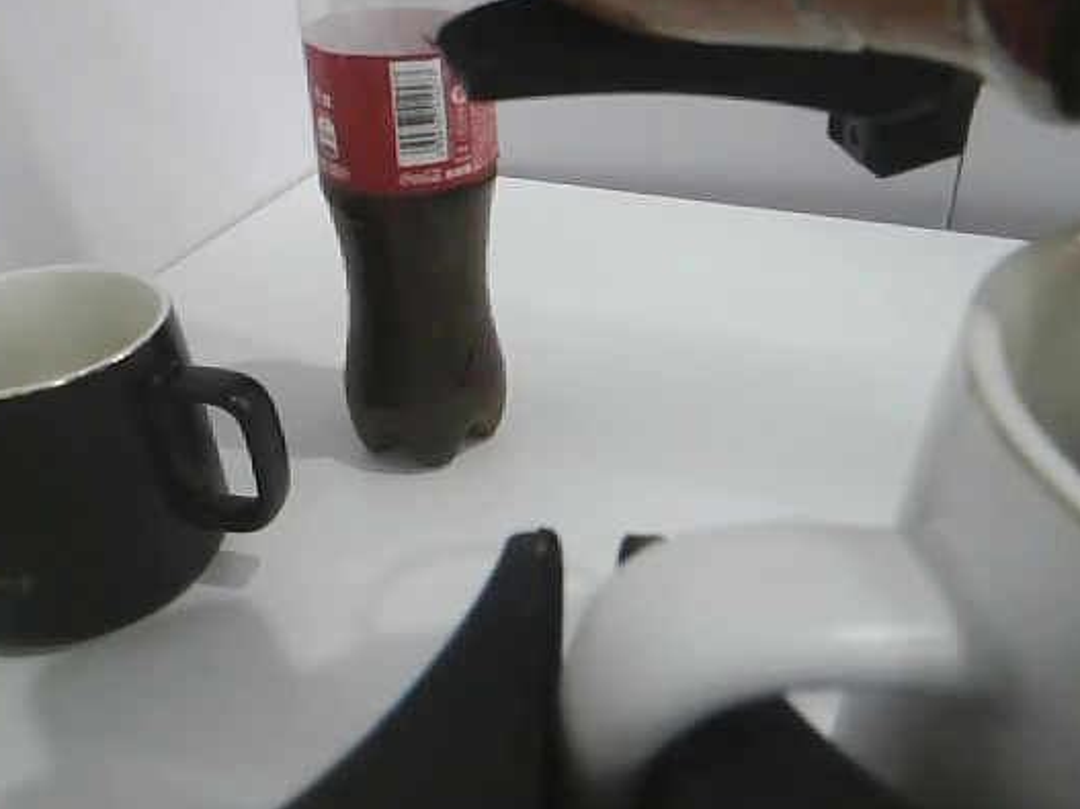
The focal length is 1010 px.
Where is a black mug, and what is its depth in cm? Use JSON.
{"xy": [60, 453], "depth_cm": 28.4}
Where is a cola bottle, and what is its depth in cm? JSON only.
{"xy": [398, 248], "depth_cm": 34.7}
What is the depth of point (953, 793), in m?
0.087
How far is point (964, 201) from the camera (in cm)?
61.1
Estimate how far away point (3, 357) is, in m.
0.329
